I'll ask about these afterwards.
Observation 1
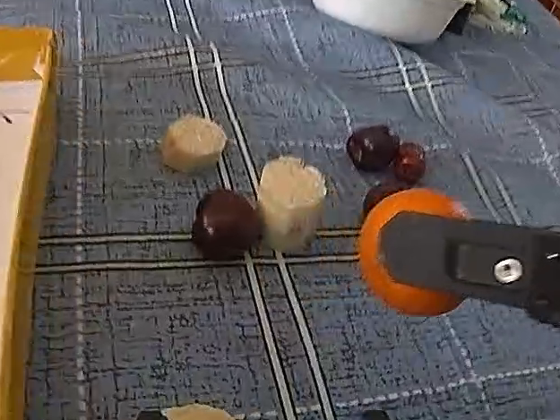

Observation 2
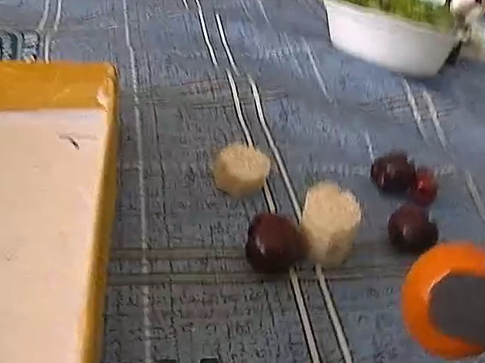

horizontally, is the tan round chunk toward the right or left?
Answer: right
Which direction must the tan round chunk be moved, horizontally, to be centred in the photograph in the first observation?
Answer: right
